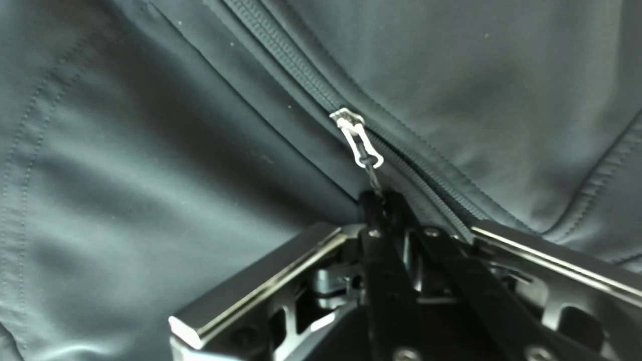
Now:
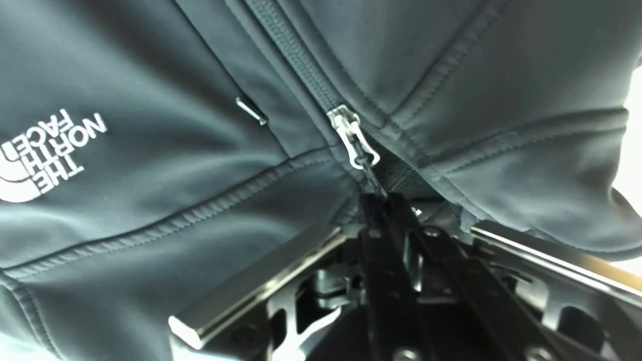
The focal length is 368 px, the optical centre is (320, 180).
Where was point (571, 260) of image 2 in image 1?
moved
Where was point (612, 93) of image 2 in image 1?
out of view
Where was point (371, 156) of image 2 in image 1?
moved
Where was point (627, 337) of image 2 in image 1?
on the gripper
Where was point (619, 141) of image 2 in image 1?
out of view
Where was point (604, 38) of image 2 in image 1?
out of view
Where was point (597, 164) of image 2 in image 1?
out of view
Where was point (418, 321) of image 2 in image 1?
on the gripper
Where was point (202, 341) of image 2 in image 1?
on the gripper
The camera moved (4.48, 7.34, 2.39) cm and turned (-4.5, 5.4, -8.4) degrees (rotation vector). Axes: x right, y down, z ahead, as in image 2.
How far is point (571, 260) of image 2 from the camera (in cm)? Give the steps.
In image 1: it moved, so can't triangulate
Estimated depth: about 11.0 cm
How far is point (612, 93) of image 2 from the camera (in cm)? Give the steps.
In image 1: out of view, so can't triangulate
Estimated depth: about 15.7 cm
